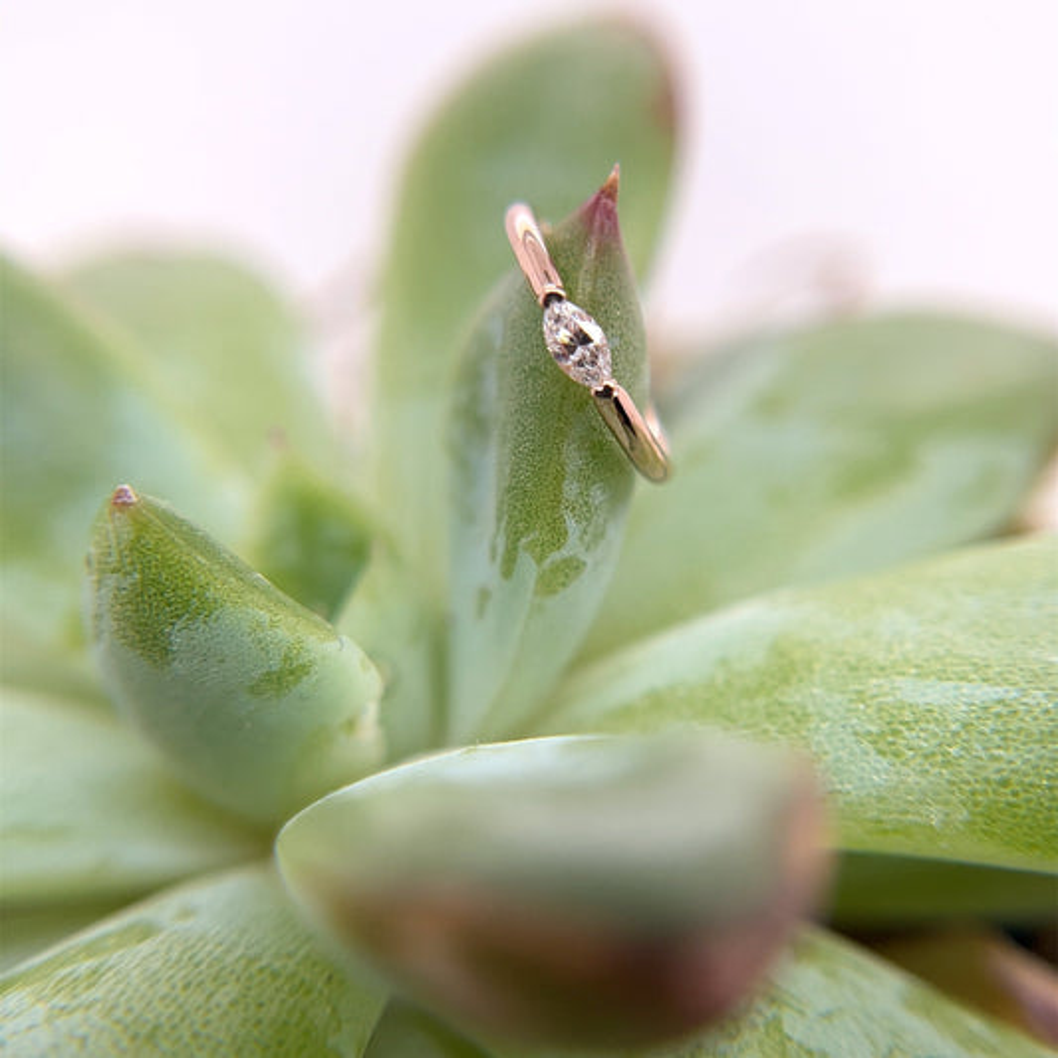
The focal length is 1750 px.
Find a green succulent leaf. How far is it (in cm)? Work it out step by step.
Pixel: (463, 231)
Edges: (380, 505), (610, 20)
Size in the image = √((610 − 380)² + (505 − 20)²) = 537 px
True size ≈ 4.6 cm
Depth = focal length × true size ÷ size in the image = 1750 × 4.6 ÷ 537 = 15.0 cm
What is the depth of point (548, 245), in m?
0.105
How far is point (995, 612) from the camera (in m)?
0.112
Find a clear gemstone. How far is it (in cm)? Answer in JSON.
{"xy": [576, 342], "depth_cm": 10.1}
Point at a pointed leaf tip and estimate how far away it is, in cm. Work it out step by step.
Pixel: (223, 665)
Edges: (96, 530), (338, 785)
Size in the image = √((338 − 96)² + (785 − 530)²) = 352 px
True size ≈ 2.1 cm
Depth = focal length × true size ÷ size in the image = 1750 × 2.1 ÷ 352 = 10.4 cm
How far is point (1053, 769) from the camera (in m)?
0.103
